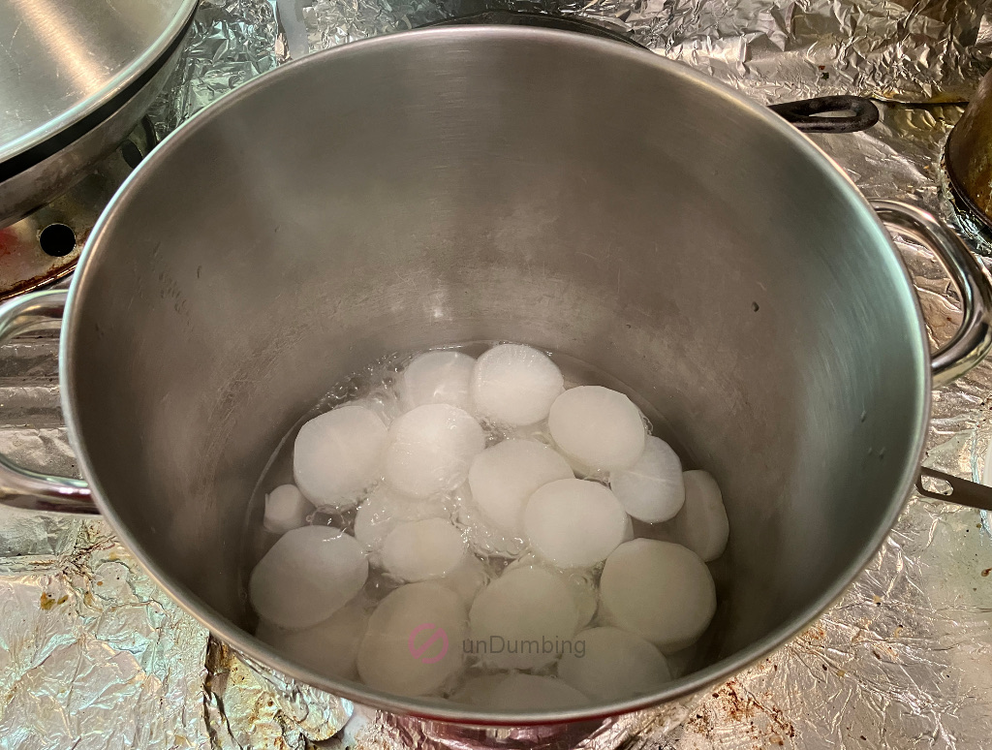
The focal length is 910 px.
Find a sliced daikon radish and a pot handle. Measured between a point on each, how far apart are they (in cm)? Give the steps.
Sliced daikon radish: pixel (307, 577), depth ≈ 38.2 cm
Pot handle: pixel (822, 108), depth ≈ 43.4 cm
Offset across the image ≈ 31.5 cm
Depth offset = 43.4 - 38.2 = 5.2 cm
Total distance = √(offset across the image² + depth offset²) = √(31.5² + 5.2²) = 31.9 cm
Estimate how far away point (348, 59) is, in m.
0.34
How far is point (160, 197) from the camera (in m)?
0.32
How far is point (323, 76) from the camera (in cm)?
34.3
